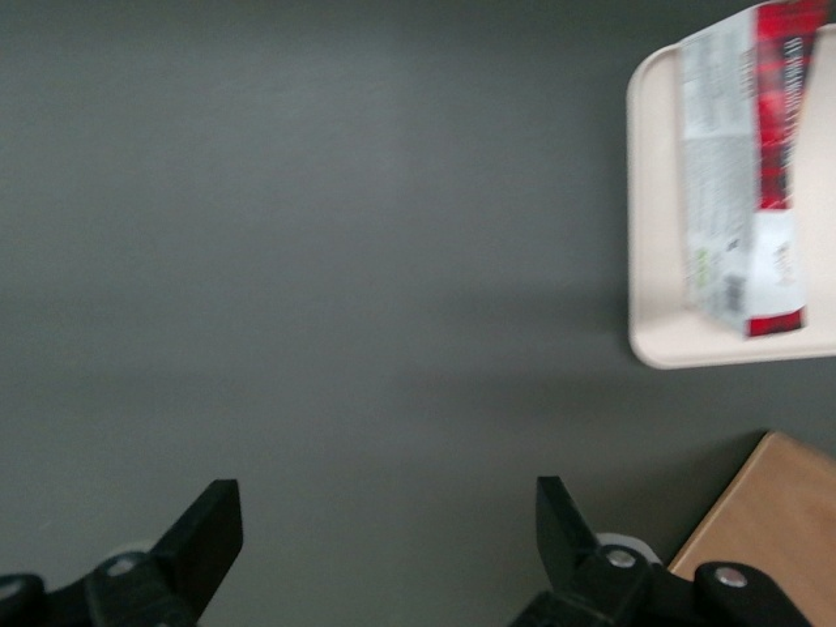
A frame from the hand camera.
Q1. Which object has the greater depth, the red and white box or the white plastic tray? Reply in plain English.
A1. The white plastic tray, it's more distant.

